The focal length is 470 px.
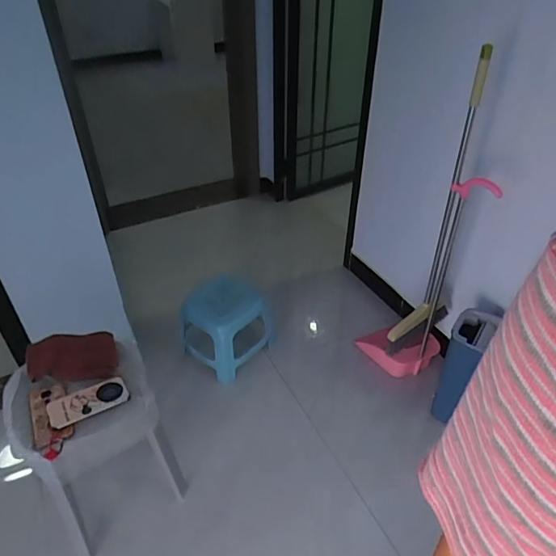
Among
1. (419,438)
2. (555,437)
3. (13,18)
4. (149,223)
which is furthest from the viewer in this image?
(149,223)

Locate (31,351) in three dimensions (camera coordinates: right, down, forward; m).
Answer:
(-0.586, 0.175, 1.106)

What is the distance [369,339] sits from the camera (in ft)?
5.826

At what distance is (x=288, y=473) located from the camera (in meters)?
1.404

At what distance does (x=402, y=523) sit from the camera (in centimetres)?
127.2

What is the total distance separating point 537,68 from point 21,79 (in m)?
1.276

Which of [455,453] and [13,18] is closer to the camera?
[455,453]

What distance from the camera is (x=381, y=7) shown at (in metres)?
1.270

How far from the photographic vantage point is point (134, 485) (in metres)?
1.310

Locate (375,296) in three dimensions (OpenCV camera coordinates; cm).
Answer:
(40.9, 7.6, 195.9)

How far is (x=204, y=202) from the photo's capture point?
2617mm

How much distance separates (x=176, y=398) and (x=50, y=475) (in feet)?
1.817

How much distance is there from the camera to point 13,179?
135.8 centimetres

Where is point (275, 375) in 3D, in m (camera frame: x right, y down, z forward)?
(-0.010, 0.352, 1.684)

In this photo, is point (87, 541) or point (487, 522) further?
point (87, 541)

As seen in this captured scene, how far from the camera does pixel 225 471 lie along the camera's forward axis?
1.387 m

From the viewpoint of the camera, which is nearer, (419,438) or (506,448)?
(506,448)

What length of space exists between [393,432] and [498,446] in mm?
1371

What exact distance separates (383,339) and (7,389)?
3.989 ft

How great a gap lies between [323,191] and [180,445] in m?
1.866

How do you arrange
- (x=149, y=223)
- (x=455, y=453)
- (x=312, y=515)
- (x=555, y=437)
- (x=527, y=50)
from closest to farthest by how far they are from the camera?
1. (x=555, y=437)
2. (x=455, y=453)
3. (x=527, y=50)
4. (x=312, y=515)
5. (x=149, y=223)

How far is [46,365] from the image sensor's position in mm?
1095

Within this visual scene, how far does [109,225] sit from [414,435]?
1.929 m
